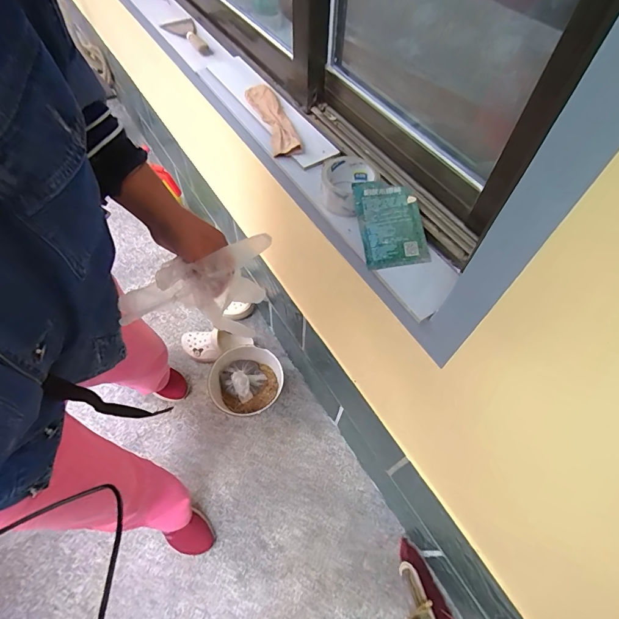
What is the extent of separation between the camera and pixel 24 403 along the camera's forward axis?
10.79 inches

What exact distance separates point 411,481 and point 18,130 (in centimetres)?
87.2

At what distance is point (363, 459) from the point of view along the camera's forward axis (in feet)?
3.556

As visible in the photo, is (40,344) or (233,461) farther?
(233,461)

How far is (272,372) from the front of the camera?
1.226 m

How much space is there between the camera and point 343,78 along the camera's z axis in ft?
2.170

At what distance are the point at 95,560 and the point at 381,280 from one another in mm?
1086

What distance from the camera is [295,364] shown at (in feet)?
4.252

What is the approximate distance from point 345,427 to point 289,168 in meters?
0.767

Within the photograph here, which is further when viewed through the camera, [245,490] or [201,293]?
[245,490]

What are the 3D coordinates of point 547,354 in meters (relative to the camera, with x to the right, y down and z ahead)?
(0.367, 0.069, 0.583)

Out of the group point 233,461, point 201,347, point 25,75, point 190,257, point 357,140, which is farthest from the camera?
point 201,347

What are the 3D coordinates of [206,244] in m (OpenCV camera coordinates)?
(-0.134, -0.084, 0.492)

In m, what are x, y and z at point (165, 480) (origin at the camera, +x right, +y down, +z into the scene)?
(-0.331, 0.391, 0.868)

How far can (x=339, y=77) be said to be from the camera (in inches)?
26.24

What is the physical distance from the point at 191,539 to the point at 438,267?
3.120ft

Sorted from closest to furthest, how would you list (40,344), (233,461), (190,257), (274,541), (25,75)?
(25,75) < (40,344) < (190,257) < (274,541) < (233,461)

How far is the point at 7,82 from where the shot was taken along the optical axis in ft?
0.673

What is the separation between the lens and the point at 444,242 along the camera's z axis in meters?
0.572

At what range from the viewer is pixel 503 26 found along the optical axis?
0.704 m

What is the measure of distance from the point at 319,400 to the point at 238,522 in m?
0.419

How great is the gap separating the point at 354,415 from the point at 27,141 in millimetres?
884

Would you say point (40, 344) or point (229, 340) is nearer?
point (40, 344)
